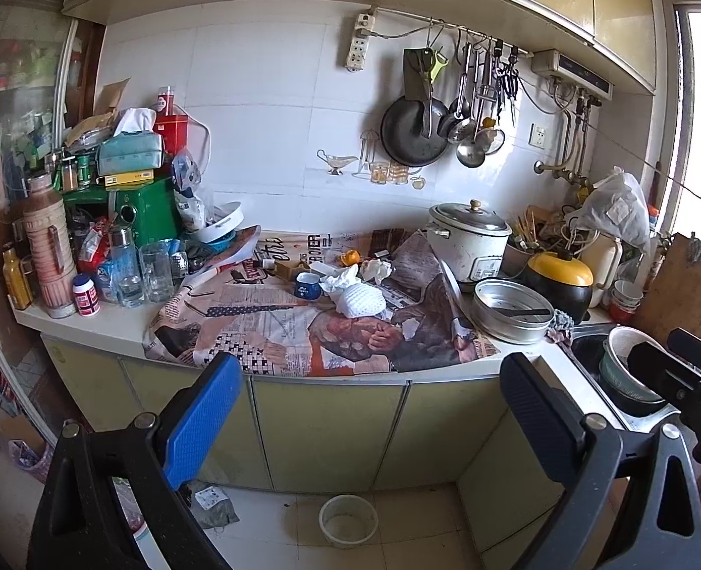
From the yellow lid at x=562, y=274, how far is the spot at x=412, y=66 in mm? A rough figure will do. 738
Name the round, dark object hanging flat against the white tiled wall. It is a frying pan.
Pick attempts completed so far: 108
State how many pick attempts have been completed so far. 108 pick attempts
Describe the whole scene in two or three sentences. A cluttered kitchen counter is partly covered with newspaper that has crumpled white material and a few small items on it. Bottles, glasses and boxes crowd the left side, while pots and bowls fill the right, and a pan and utensils hang on the white tiled wall. Two gripper fingers with blue pads reach in from the bottom of the view.
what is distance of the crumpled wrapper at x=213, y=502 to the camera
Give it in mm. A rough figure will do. 807
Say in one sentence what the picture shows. The picture shows a gripper in front of a messy kitchen counter spread with newspaper and surrounded by cookware and containers.
